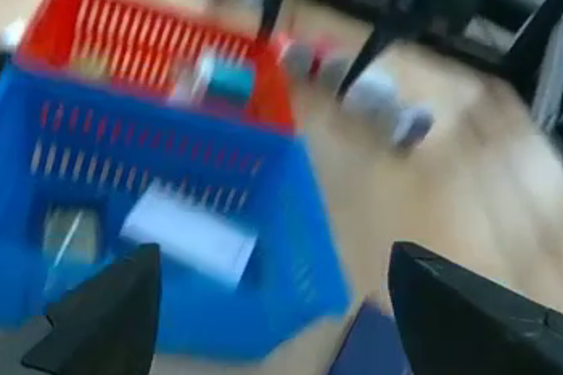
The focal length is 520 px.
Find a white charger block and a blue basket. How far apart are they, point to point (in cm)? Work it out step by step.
White charger block: pixel (200, 239), depth ≈ 25.4 cm
Blue basket: pixel (74, 144), depth ≈ 26.4 cm
Difference across the image ≈ 7.9 cm
Depth difference = 26.4 − 25.4 = 1.0 cm
Total distance = √(difference across the image² + depth difference²) = √(7.9² + 1.0²) = 8.0 cm
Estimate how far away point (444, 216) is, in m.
0.379
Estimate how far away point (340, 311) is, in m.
0.194
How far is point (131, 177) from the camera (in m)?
0.279
